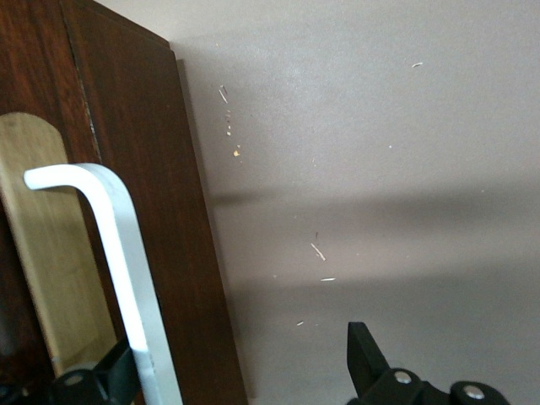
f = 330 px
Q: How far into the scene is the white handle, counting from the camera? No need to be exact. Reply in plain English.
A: The range from the camera to the white handle is 12 centimeters.
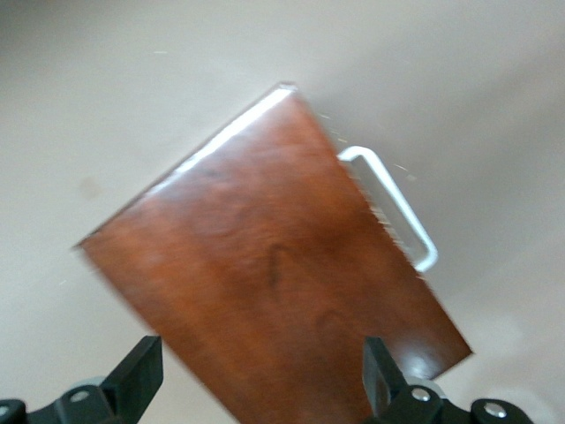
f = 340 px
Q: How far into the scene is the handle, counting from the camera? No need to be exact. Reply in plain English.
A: The range from the camera to the handle is 39 centimeters.
